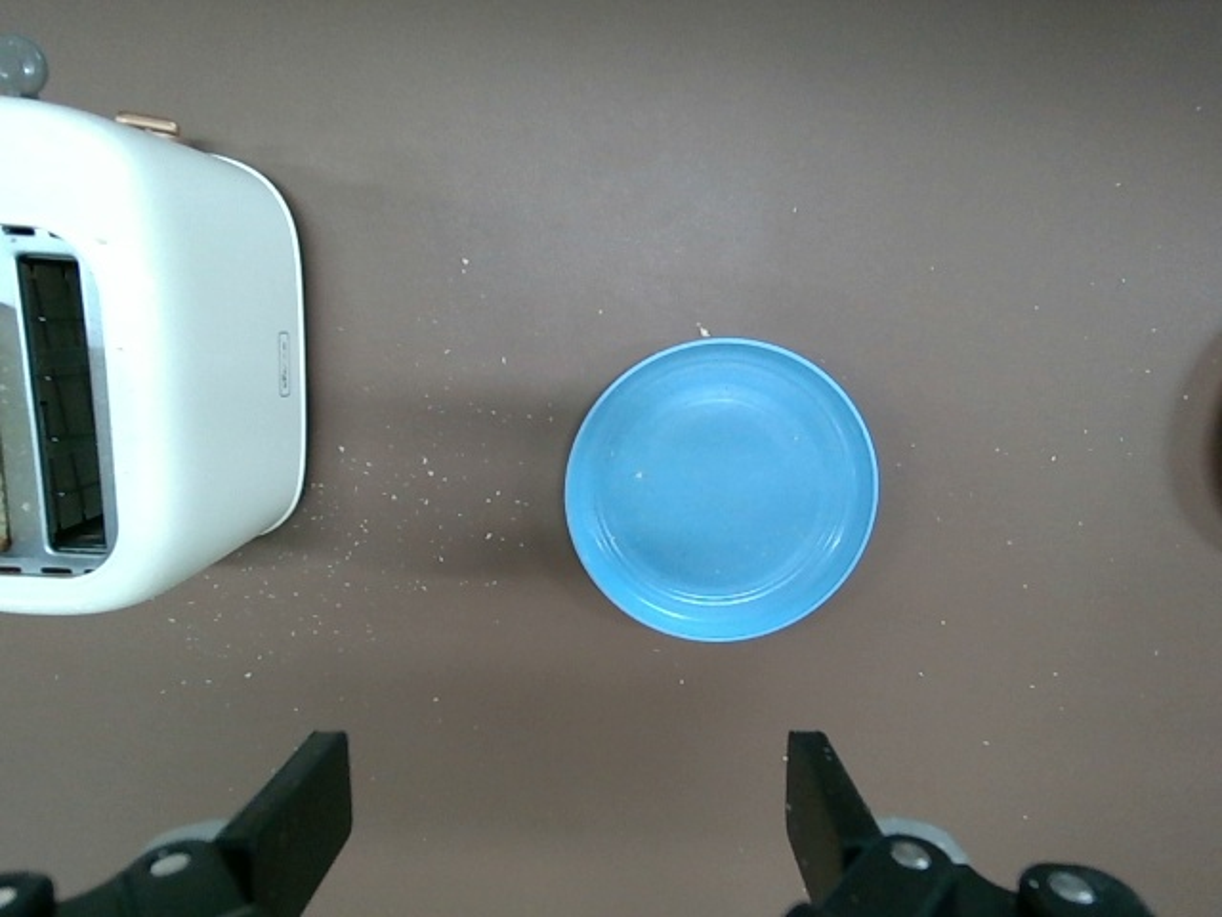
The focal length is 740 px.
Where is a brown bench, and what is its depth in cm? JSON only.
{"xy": [762, 153], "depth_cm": 45.0}
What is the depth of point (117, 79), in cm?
43.1
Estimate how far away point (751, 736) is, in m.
0.536
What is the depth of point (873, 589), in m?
0.513
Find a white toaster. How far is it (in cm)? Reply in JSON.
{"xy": [182, 373], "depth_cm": 32.6}
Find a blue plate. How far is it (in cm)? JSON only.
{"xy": [720, 488], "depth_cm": 48.6}
